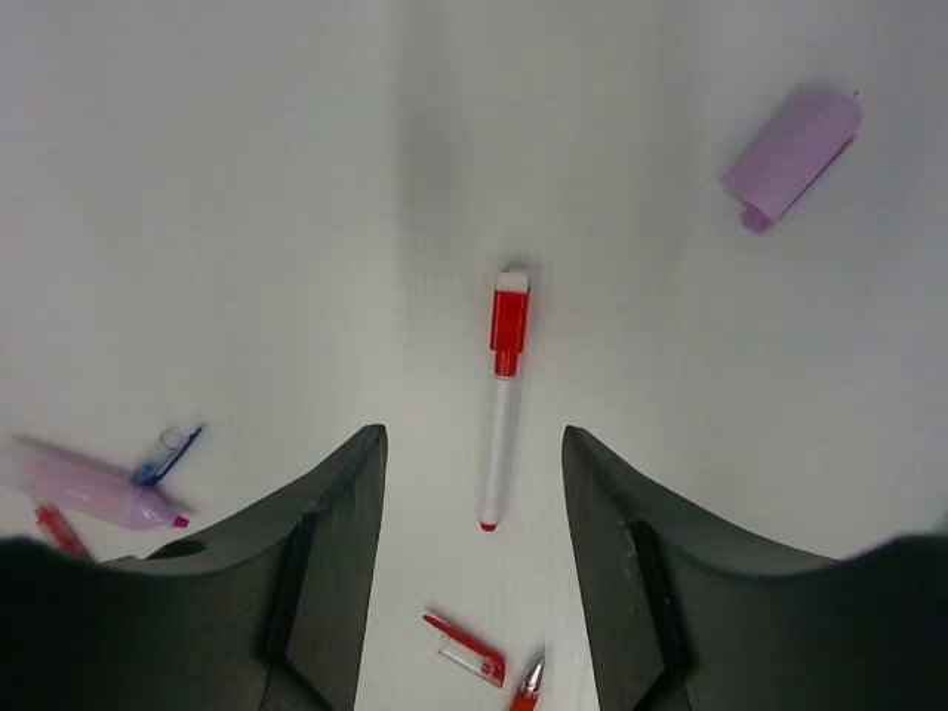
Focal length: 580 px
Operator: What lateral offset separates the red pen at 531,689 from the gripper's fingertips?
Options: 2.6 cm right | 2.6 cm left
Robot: 2.6 cm right
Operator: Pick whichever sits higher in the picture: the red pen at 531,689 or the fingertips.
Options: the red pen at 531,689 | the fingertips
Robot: the fingertips
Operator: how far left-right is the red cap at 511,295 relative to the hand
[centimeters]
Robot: 1.4 cm right
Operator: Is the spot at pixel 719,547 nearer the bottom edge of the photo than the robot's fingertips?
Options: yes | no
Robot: yes
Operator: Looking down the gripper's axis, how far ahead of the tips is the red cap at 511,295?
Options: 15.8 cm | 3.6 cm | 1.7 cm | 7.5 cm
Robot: 7.5 cm
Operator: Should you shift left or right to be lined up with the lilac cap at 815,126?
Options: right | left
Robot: right
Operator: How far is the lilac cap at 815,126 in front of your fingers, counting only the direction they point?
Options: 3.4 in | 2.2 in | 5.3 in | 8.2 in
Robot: 3.4 in
